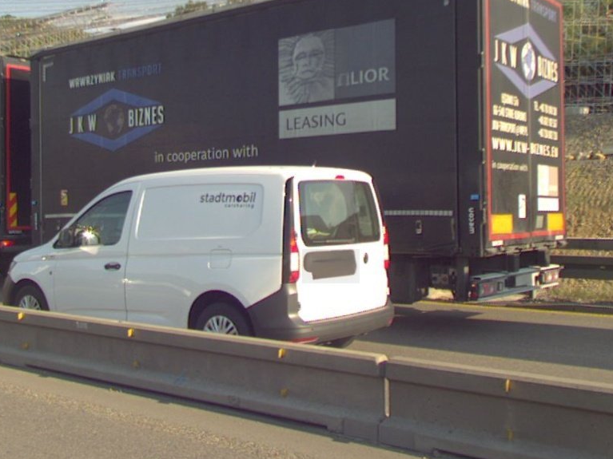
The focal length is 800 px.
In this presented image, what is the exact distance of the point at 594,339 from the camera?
341 inches

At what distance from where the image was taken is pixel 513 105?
8.93 m

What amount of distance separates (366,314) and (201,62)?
5297mm

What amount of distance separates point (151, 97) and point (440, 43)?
14.1 ft

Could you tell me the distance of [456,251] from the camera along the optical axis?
28.1ft

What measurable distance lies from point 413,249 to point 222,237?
5.60ft

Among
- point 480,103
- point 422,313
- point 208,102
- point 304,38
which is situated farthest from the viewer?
point 208,102

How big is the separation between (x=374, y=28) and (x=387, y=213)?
103 inches

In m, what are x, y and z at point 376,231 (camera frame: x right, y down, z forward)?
(0.57, 0.02, 6.77)

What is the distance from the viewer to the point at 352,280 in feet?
20.9

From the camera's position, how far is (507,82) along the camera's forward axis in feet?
29.0

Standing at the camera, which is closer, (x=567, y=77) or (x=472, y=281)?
(x=472, y=281)

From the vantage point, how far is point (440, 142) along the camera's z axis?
858 cm

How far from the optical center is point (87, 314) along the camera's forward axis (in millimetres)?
7661

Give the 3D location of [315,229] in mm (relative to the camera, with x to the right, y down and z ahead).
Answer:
(56, -2, 6216)

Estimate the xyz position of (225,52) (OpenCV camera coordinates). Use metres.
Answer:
(-1.05, -2.23, 10.21)

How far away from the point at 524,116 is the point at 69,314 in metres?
5.41

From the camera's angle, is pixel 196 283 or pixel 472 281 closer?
pixel 196 283

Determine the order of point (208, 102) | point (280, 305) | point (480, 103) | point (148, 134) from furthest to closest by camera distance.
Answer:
point (148, 134) → point (208, 102) → point (480, 103) → point (280, 305)

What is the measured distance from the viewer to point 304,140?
9.53 m

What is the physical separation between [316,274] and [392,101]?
335 cm

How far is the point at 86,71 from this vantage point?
466 inches
